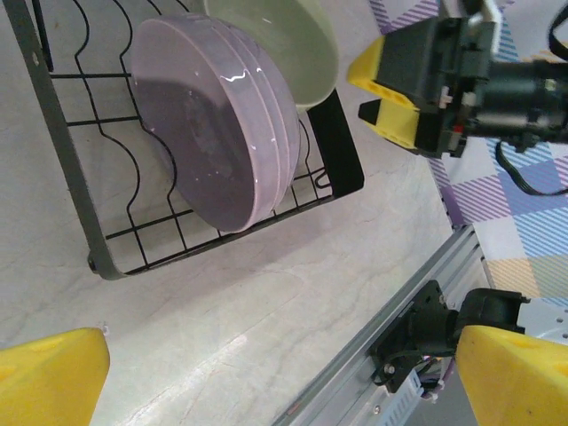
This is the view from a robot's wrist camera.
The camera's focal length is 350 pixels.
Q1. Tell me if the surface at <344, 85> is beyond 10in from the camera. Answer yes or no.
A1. Yes.

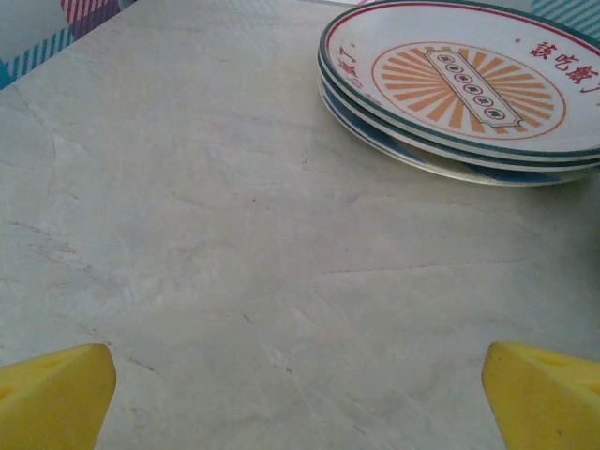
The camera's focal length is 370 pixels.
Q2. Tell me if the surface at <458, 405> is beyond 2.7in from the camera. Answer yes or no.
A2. Yes.

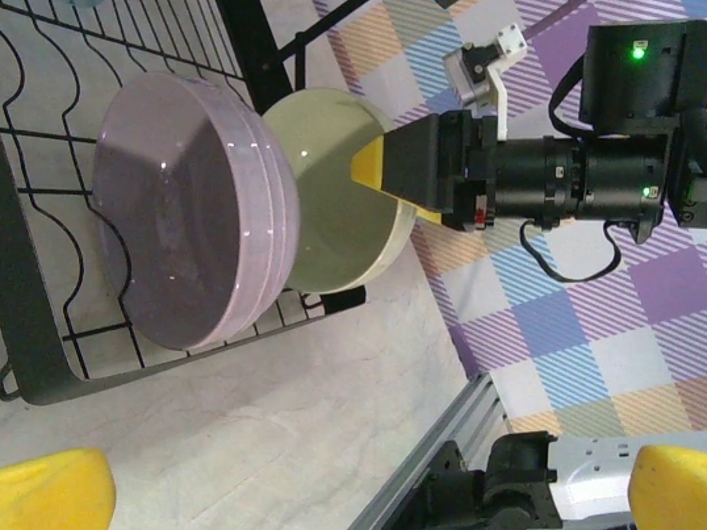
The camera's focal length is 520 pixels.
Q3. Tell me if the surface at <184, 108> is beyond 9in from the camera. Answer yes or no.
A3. Yes.

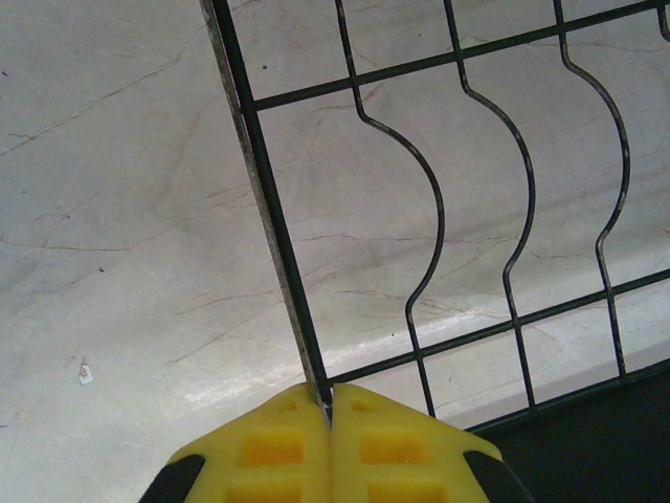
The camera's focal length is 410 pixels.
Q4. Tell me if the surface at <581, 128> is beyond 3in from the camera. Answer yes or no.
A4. Yes.

